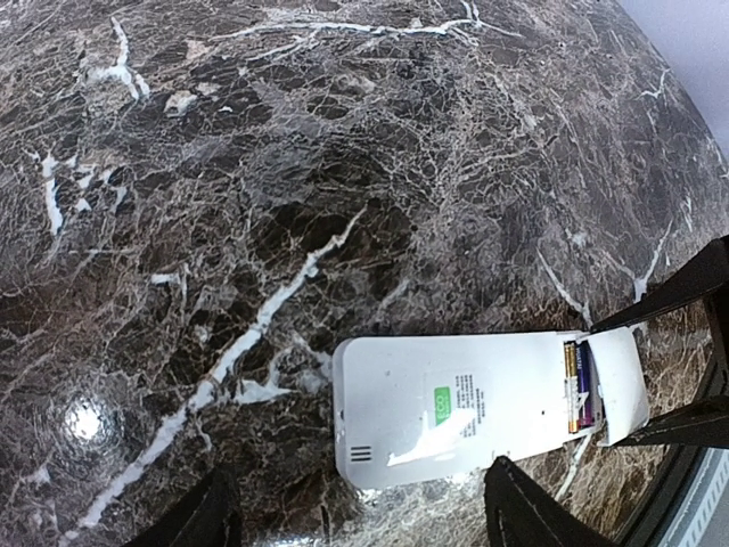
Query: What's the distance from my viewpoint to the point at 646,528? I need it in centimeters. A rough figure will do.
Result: 17
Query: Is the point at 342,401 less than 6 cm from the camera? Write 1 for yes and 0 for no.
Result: 0
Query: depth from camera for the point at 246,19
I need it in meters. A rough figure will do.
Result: 0.18
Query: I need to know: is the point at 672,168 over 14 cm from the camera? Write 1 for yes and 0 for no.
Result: 1
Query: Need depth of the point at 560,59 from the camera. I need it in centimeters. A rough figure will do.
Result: 26
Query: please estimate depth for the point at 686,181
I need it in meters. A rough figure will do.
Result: 0.28
